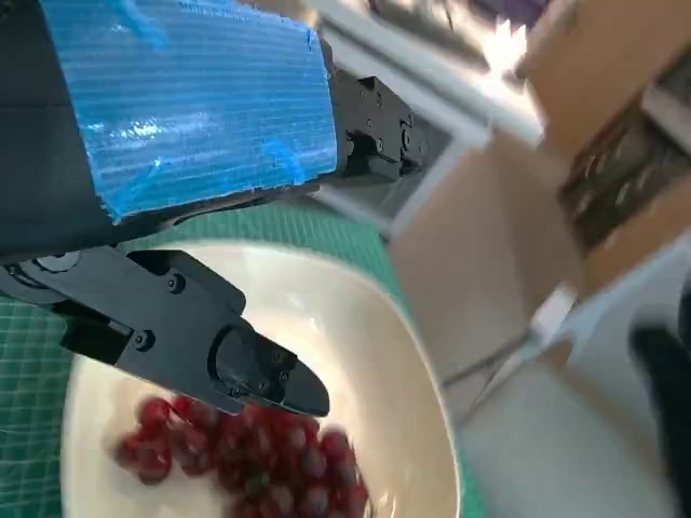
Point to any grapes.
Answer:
(254, 452)
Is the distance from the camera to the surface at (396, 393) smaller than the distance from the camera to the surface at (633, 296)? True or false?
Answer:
true
